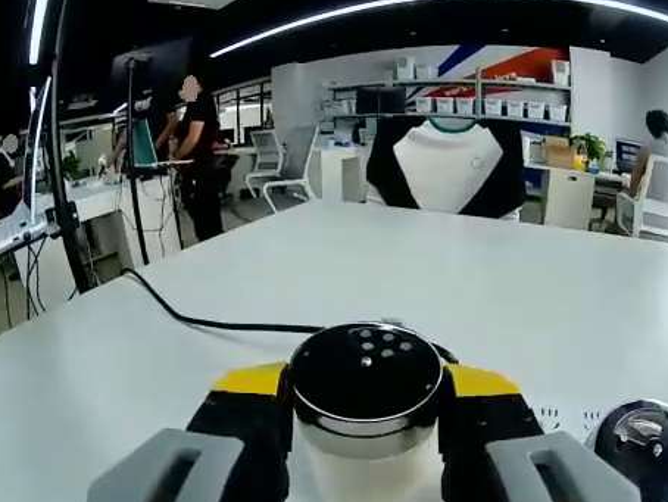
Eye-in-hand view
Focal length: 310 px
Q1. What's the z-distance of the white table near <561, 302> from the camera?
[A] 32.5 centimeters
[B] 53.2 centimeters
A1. A

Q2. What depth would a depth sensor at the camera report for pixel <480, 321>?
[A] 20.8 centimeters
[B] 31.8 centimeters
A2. B

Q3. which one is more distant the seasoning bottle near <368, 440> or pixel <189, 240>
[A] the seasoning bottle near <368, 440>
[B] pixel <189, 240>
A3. B

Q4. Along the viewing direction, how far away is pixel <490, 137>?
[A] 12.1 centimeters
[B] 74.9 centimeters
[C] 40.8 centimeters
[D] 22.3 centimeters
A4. B

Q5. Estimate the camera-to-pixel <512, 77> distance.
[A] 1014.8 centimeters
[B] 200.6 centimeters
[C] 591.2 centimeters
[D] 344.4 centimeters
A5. D

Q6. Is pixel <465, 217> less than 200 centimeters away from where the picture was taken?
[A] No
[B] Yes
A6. B

